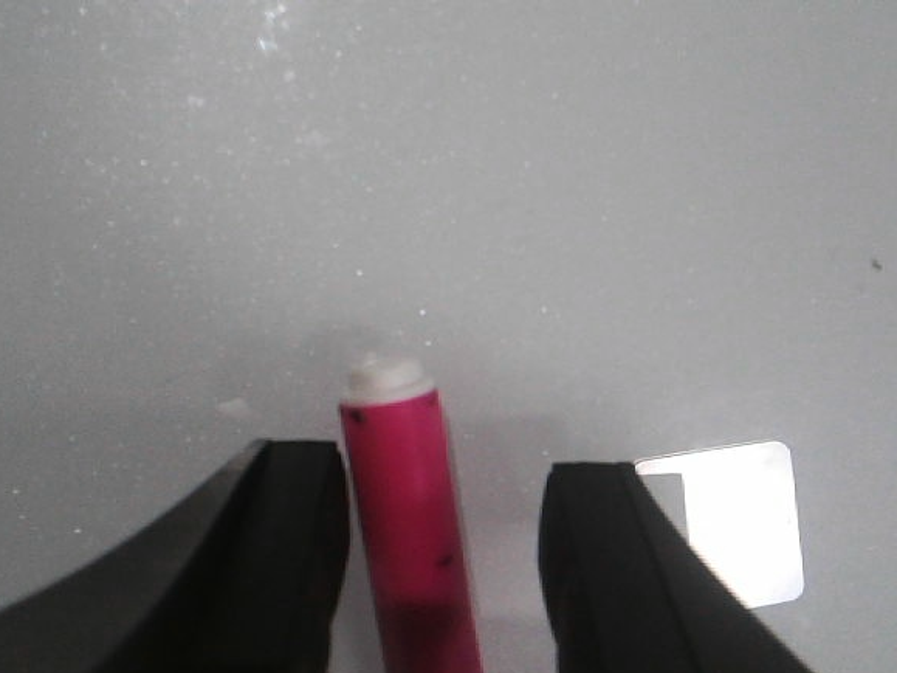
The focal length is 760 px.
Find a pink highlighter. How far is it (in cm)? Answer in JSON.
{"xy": [406, 543], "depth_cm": 11.0}
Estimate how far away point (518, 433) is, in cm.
12.7
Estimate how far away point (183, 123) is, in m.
0.120
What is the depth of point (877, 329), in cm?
13.2
